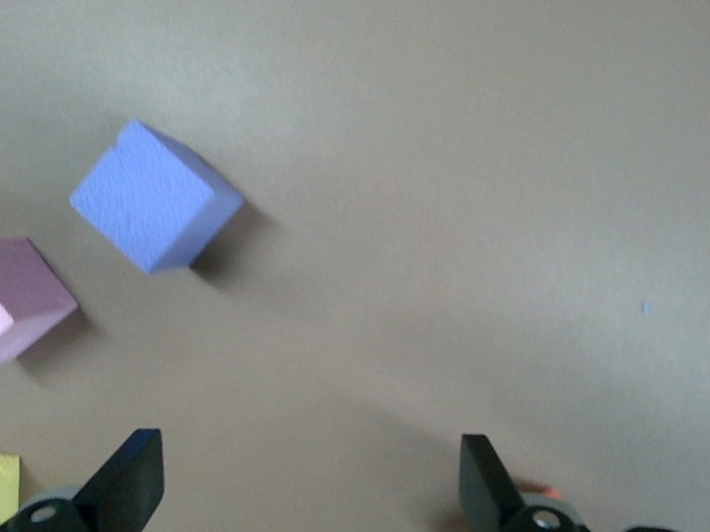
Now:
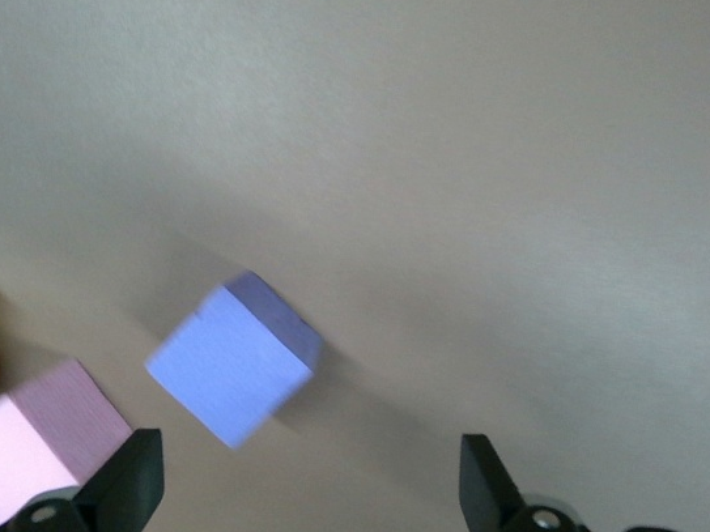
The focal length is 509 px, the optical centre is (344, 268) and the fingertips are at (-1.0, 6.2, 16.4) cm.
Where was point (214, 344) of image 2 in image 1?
[128, 173]
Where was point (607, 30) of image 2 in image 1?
out of view
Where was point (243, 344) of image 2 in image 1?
[153, 169]
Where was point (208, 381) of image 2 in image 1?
[124, 208]
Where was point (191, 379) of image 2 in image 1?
[109, 208]
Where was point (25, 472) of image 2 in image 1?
out of view
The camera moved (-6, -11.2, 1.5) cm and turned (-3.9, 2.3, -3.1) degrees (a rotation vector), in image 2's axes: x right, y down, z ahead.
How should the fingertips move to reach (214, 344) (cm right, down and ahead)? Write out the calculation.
Match in image 1: (128, 173)
Lens distortion: small
Corrected for the turn = (128, 173) rotated by (3.9, -2.3, 3.1) degrees = (106, 122)
Parallax in y = 122 − 344 = -222 px
Pixels from centre = 122 − 268 = -146 px
Depth = (focal length × move down − pixels from centre × move ahead) / parallax = (509 × (-11.2) − (-146) × 1.5) / (-222) = (-5700.8 − (-219)) / (-222) = -5481.8 / (-222) = 24.7 cm
Right of the camera = (x − centre x) × depth / focal length = (214 − 344) × 24.7 / 509 = -6.3 cm
Down from the camera = (y − centre y) × depth / focal length = (344 − 268) × 24.7 / 509 = 3.7 cm
From the fingertips = (right, down, depth) − fingertips = (-6.3, 3.7, 24.7) − (-1.0, 6.2, 16.4) = (-5.3, -2.5, 8.3) cm
If I closed now, would that point be between the fingertips? no
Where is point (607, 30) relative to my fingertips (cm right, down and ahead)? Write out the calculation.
Match in image 1: out of view, so can't triangulate
Depth ≈ 27.3 cm
Right of the camera ≈ 14.3 cm
Down from the camera ≈ -12.9 cm
From the fingertips = (right, down, depth) − fingertips = (14.3, -12.9, 27.3) − (-1.0, 6.2, 16.4) = (15.3, -19.1, 10.9) cm
If I closed now, would that point be between the fingertips? no
